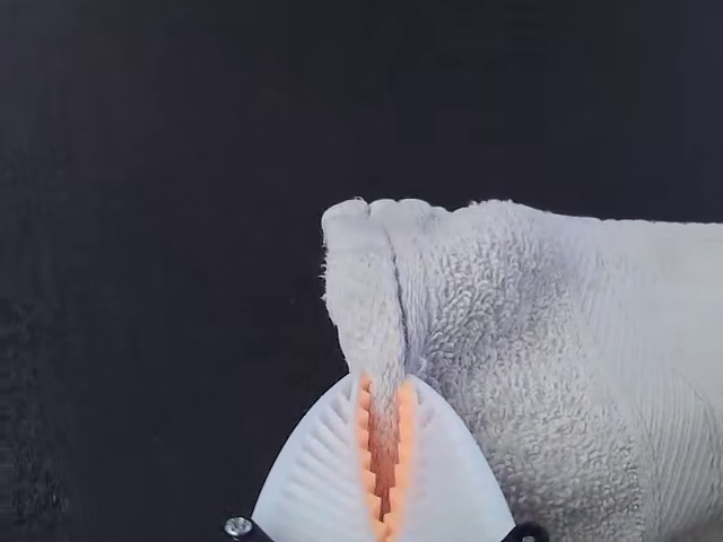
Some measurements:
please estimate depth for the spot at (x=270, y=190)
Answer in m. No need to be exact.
0.20 meters from the camera.
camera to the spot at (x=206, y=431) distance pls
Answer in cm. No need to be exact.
I'd say 16 centimeters.
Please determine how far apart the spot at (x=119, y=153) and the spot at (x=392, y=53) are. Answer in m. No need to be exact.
Best guess: 0.11 meters.
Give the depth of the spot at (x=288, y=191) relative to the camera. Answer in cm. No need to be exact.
It's about 20 centimeters away.
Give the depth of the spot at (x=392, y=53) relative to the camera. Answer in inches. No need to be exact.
Around 9 inches.
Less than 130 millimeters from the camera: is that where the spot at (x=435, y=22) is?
No.
